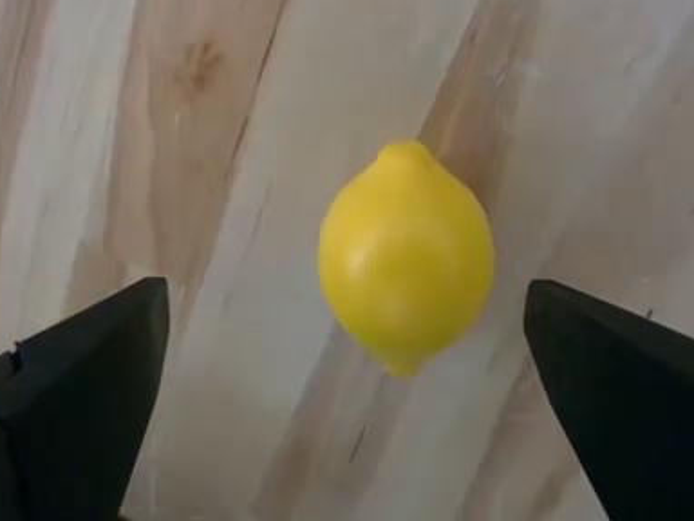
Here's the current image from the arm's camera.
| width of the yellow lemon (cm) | 4.5 |
